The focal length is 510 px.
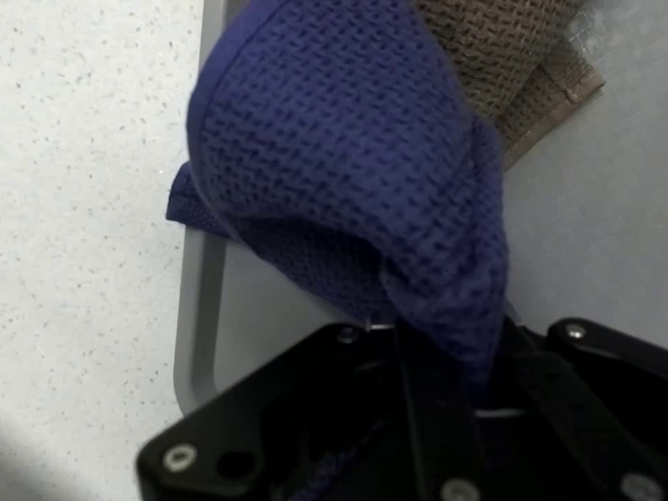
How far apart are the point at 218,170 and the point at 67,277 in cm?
24.2

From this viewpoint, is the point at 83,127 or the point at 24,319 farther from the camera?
the point at 24,319

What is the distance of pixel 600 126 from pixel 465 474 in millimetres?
242

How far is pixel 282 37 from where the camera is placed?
0.392ft

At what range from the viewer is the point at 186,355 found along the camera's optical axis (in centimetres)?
30.6

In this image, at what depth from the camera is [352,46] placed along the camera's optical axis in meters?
0.12

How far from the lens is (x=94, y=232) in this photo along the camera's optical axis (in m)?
0.31

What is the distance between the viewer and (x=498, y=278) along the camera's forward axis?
0.377 feet

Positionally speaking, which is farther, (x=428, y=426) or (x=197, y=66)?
(x=197, y=66)

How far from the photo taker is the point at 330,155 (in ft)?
0.36

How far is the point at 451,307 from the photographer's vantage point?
0.11 metres

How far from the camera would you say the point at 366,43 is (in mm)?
120

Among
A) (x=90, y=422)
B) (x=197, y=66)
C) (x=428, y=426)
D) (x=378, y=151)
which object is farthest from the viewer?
(x=90, y=422)

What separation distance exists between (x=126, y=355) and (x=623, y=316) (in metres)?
0.30

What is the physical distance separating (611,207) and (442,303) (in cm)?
20.4

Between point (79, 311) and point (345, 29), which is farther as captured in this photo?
point (79, 311)

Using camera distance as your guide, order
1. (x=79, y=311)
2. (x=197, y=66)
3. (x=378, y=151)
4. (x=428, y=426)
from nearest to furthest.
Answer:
(x=428, y=426) < (x=378, y=151) < (x=197, y=66) < (x=79, y=311)

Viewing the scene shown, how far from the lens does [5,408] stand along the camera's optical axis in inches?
13.79

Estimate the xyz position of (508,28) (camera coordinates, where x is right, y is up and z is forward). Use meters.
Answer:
(0.068, 0.087, 0.198)

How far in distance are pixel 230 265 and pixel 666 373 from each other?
237 mm

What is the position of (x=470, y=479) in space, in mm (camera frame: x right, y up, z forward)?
(19, -32, 71)

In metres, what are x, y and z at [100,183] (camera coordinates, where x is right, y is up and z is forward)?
(-0.138, 0.040, 0.300)

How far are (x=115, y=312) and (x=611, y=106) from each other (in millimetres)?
308
